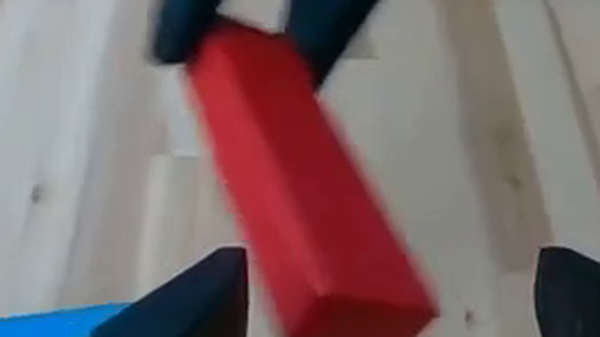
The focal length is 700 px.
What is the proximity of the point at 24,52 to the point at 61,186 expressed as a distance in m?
0.10

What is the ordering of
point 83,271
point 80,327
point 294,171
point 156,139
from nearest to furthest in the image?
point 294,171 → point 80,327 → point 83,271 → point 156,139

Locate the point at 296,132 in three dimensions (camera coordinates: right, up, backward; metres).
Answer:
(-0.001, 0.007, -0.142)

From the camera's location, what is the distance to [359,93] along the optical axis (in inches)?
16.86

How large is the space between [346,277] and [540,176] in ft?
1.04

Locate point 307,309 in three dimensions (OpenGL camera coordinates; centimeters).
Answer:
(0.1, -2.3, -11.2)

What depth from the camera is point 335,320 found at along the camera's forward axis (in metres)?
0.12

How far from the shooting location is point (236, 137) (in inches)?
5.54

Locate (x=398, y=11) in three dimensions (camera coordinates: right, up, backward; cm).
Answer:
(6.7, 10.7, -47.5)

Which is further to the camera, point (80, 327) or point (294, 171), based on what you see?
point (80, 327)

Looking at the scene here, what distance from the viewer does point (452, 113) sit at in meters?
0.42

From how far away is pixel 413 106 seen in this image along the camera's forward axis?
1.396 feet

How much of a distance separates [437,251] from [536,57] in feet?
0.56

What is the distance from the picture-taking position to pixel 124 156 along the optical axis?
0.39 m

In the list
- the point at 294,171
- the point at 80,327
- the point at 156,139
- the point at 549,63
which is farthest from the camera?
the point at 549,63

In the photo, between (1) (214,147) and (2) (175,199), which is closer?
(1) (214,147)

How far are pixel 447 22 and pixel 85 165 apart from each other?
0.833 ft

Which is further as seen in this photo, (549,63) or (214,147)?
(549,63)

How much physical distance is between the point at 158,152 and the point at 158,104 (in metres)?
0.04

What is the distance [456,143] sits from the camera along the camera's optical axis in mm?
411

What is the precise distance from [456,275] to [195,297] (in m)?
0.29

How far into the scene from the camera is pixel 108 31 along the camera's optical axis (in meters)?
0.44

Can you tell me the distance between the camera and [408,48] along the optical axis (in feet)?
1.49
